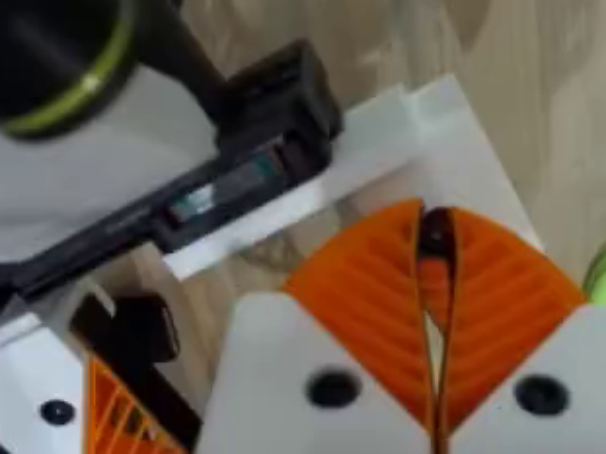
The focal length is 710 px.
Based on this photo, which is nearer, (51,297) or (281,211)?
(281,211)

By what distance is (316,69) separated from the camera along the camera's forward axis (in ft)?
0.63

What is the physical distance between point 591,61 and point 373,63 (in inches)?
4.40

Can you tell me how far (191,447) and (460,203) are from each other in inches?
5.05

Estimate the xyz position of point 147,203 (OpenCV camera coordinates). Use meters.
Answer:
(-0.035, -0.006, 0.172)

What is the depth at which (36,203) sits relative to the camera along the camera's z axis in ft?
0.48

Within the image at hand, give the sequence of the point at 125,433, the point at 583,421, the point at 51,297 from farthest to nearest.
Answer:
1. the point at 125,433
2. the point at 51,297
3. the point at 583,421

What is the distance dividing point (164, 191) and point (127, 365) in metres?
0.09

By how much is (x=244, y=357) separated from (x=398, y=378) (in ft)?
0.10

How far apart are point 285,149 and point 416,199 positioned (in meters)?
0.04

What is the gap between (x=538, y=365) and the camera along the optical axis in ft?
0.46

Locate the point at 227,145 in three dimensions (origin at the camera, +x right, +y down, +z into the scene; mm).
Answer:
(-17, -19, 167)

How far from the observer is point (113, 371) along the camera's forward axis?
23.3 centimetres

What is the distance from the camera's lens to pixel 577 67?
0.35 meters

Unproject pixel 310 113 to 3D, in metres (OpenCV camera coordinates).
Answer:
(0.002, -0.027, 0.170)

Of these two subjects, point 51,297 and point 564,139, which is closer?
point 51,297

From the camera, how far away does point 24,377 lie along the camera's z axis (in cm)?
22.3

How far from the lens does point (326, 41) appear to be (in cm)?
36.3

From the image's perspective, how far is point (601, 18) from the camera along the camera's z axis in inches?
13.06

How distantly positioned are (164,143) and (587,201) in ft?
0.98

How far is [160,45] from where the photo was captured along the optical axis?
166mm

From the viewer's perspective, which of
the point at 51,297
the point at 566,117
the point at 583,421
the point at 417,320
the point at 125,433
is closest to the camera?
the point at 583,421

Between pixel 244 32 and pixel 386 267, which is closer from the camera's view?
pixel 386 267
